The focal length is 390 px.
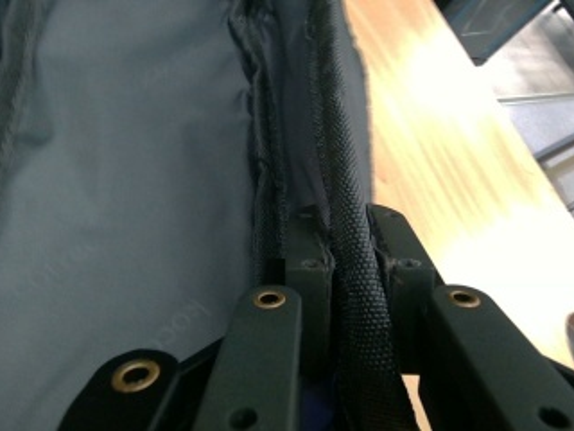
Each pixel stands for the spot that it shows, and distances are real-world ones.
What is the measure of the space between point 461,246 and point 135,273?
19.0 centimetres

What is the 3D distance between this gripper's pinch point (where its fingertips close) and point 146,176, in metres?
0.068

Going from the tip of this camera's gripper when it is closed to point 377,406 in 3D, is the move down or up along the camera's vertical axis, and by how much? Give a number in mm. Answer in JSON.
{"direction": "down", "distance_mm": 28}

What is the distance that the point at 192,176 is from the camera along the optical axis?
0.471ft

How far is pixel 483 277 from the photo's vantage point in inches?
8.86

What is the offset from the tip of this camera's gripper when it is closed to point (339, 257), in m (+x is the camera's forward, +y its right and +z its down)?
(-0.029, -0.005, 0.002)

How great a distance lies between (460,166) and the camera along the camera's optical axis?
26.4 cm

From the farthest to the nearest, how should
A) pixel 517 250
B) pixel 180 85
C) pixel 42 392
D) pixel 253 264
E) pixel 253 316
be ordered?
pixel 517 250 > pixel 180 85 > pixel 253 264 > pixel 42 392 > pixel 253 316

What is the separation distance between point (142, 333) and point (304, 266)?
49 mm

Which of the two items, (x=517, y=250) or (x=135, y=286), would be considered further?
(x=517, y=250)

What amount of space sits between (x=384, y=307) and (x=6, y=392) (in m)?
0.083

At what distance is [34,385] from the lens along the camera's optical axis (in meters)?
0.088

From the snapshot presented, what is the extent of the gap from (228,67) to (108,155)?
0.077m

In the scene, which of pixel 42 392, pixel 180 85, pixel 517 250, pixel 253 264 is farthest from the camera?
pixel 517 250

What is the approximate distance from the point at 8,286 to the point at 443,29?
14.84 inches

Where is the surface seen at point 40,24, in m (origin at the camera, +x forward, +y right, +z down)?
(0.144, -0.088, -0.068)

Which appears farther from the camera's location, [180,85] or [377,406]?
[180,85]

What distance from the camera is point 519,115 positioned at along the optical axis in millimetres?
1756

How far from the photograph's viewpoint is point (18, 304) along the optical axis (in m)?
0.092

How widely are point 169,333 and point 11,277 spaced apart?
3.8cm

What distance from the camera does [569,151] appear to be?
53.97 inches

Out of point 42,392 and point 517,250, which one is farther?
point 517,250

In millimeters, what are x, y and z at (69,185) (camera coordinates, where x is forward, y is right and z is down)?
(112, -60, -8)

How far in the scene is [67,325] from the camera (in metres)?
0.094

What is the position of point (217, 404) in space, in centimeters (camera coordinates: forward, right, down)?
(5.0, -0.9, 2.4)

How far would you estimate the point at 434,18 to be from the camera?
349 mm

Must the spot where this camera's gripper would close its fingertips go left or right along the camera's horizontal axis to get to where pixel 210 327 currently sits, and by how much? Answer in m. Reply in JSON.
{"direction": "left", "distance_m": 0.037}
